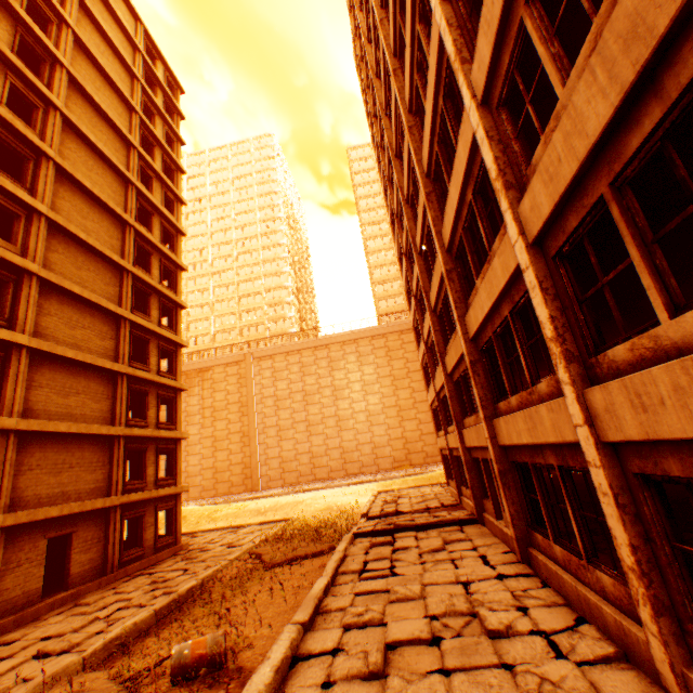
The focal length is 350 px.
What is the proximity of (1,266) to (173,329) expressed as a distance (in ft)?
34.2

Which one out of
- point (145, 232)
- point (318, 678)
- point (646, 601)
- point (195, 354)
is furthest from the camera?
point (195, 354)

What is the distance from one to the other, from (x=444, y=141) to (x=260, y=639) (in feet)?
45.9

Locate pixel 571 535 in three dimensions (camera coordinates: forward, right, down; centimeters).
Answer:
(876, 568, 478)

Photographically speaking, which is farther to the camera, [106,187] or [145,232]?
[145,232]

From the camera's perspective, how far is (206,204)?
70688 mm

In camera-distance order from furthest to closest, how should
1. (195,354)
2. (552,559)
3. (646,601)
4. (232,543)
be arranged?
(195,354), (232,543), (552,559), (646,601)

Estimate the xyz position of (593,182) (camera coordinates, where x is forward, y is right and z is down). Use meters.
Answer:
(3.92, 2.80, -1.85)

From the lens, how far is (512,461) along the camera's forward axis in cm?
886

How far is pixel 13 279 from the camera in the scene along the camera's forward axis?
13.3 m

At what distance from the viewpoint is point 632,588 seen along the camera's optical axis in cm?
427

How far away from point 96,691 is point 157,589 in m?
8.23

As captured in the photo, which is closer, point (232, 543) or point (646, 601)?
point (646, 601)

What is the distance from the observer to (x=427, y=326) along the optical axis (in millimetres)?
18359

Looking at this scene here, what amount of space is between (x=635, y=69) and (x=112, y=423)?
20.4m

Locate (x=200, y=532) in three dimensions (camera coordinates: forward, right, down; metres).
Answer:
(24.75, -10.40, 13.26)

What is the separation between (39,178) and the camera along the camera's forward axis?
15.2m

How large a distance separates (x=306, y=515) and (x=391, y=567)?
16438 millimetres

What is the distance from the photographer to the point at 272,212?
67625mm

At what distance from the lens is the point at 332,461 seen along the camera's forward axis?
43.6m

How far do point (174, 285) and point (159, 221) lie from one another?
448 centimetres

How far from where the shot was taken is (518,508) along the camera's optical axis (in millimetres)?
8789

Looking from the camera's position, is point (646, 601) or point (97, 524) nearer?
point (646, 601)
